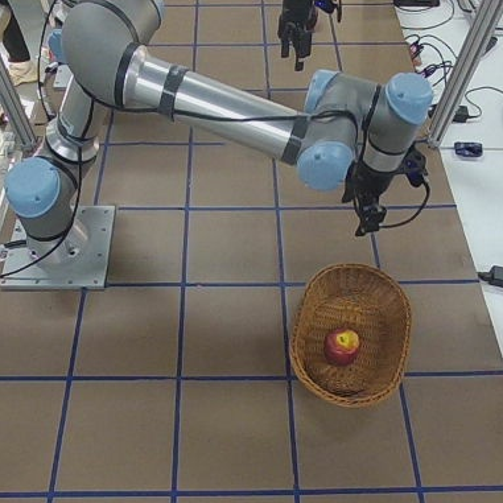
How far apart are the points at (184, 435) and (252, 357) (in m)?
0.226
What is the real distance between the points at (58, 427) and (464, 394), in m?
0.857
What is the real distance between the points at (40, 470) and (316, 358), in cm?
61.2
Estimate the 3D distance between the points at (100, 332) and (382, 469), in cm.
67.3
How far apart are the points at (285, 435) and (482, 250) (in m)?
0.774
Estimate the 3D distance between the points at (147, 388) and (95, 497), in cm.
23.5
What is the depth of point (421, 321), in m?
1.127
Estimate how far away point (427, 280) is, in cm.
118.2
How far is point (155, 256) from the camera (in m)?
1.224
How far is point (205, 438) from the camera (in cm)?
100.0
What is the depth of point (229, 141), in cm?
142.9
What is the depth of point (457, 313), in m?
1.135
